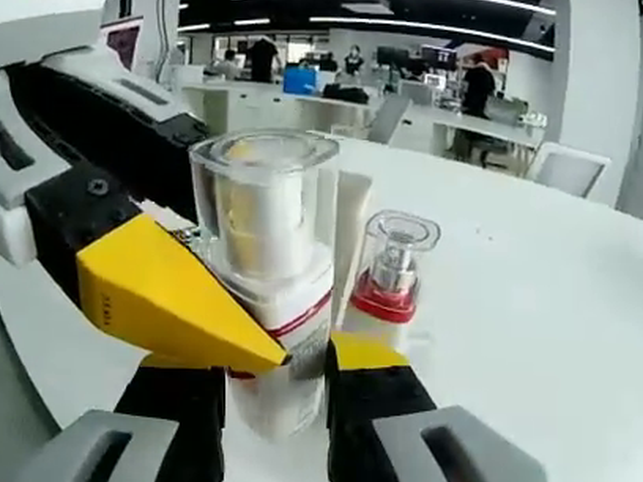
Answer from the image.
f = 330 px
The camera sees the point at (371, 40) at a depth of 4.8 m.
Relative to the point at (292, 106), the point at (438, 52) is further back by 1.8 m.
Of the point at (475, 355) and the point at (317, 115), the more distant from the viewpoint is the point at (317, 115).
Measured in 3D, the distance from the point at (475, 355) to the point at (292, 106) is 2.7 m.
